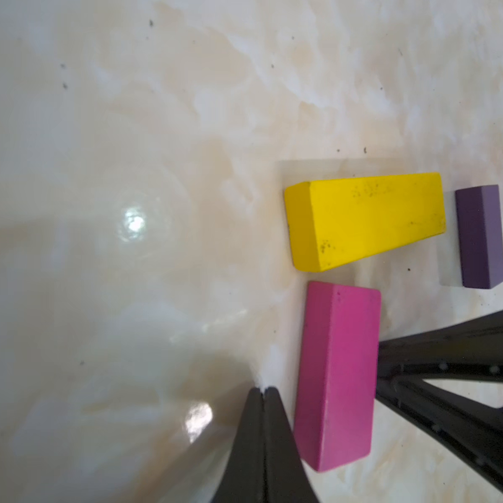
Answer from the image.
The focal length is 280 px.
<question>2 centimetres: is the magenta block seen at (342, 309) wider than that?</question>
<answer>Yes</answer>
